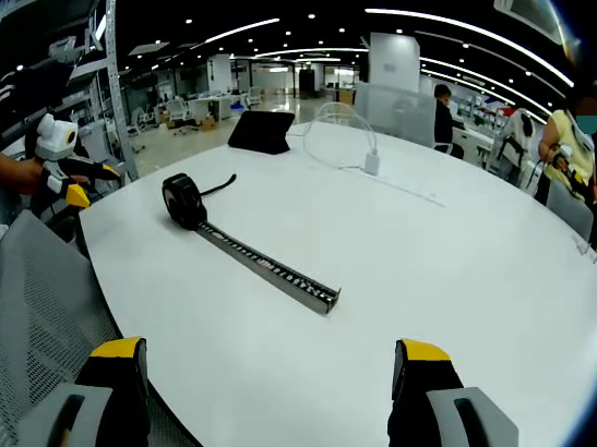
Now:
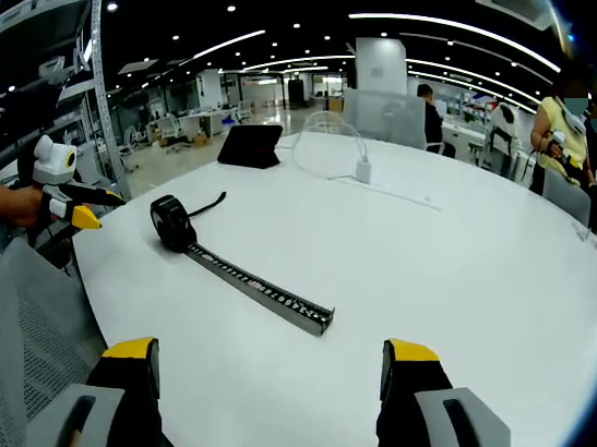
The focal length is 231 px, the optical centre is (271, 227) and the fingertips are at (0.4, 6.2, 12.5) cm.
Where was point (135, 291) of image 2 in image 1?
[144, 267]
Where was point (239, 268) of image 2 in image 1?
[249, 247]
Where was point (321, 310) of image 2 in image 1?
[327, 290]
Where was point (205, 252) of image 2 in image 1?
[215, 230]
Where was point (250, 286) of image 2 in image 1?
[259, 264]
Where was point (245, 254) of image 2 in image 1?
[254, 234]
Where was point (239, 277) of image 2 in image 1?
[249, 255]
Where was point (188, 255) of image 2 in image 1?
[198, 233]
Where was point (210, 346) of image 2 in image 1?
[217, 321]
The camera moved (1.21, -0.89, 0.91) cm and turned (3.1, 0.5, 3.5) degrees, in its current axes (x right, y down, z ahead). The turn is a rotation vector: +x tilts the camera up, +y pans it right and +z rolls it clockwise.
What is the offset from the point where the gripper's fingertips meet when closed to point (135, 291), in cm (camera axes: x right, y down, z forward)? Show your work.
Same point in image 1: (144, 267)
Lens distortion: too large to triangulate
Depth ≈ 28.8 cm
Right of the camera ≈ -19.8 cm
Down from the camera ≈ 9.4 cm
From the fingertips = (right, down, depth) - fingertips = (-19.8, 9.4, 28.8) - (0.4, 6.2, 12.5) = (-20.2, 3.2, 16.3) cm
Between the fingers? no
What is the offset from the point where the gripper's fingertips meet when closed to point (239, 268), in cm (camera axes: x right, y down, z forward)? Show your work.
Same point in image 1: (249, 247)
Lens distortion: small
Corrected for the turn = (249, 247) rotated by (-3.1, -0.5, -3.5) degrees = (248, 261)
Disparity in x = 248 - 239 = 9 px, too small to triangulate
Depth ≈ 30.7 cm
Right of the camera ≈ -4.3 cm
Down from the camera ≈ 5.6 cm
From the fingertips = (right, down, depth) - fingertips = (-4.3, 5.6, 30.7) - (0.4, 6.2, 12.5) = (-4.7, -0.6, 18.2) cm
Between the fingers? no
